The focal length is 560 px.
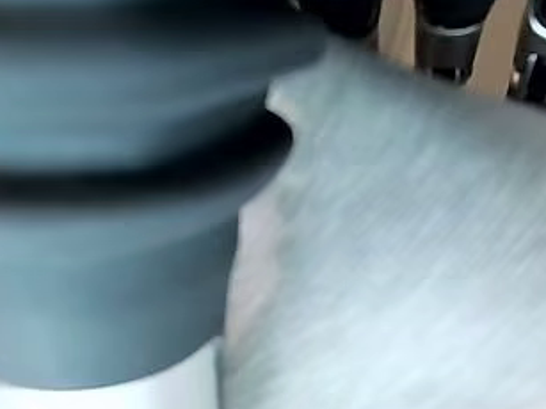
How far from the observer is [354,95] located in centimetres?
9.7

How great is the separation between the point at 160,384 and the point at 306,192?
45mm

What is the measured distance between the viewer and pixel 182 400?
0.066 meters

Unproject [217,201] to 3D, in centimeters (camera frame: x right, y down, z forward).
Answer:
(-0.5, 0.0, 5.6)

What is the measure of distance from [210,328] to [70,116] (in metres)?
0.028

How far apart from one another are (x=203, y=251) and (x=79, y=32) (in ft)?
0.074

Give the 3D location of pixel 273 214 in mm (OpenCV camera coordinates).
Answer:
(0, 2, 97)

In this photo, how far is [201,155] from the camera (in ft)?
0.187

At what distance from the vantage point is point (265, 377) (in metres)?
0.087

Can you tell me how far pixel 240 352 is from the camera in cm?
8.8

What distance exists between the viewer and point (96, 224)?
55 mm

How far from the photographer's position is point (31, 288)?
56 mm

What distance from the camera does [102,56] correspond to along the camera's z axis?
5.1cm

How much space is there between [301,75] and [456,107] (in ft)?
0.089

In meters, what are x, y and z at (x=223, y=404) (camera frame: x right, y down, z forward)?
(-0.008, 0.031, 0.085)

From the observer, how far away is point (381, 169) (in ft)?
0.311
